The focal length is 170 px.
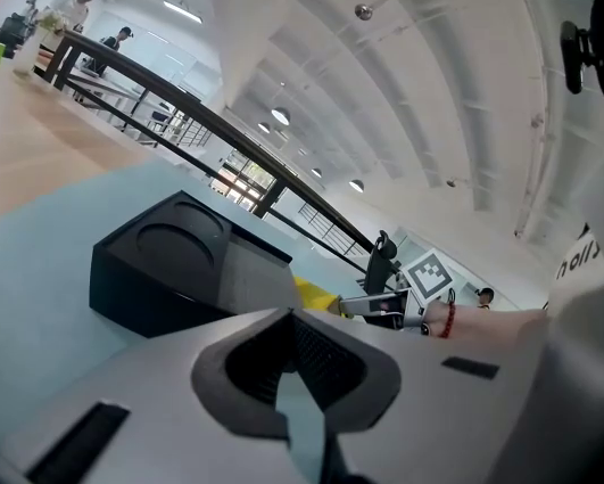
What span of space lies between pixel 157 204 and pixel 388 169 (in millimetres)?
5683

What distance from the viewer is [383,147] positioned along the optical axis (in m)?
3.970

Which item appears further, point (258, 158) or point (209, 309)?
point (258, 158)

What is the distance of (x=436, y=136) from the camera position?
2.739m

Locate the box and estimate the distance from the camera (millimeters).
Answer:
(172, 263), 128 millimeters

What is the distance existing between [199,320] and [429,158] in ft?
16.448

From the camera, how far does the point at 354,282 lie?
1029 mm

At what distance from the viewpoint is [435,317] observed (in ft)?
0.721

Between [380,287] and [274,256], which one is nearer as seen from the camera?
[274,256]

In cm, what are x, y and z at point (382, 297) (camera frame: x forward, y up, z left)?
(25.9, -9.0, -12.9)

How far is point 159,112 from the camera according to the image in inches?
84.49

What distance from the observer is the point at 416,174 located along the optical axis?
4.155 m

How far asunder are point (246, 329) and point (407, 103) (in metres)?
4.197

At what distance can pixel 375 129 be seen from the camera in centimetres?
355.6

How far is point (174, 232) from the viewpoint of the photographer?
0.159m

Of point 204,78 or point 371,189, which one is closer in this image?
point 204,78

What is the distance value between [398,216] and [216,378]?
6206 mm

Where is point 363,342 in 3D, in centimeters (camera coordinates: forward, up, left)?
(7.1, -4.6, -2.8)
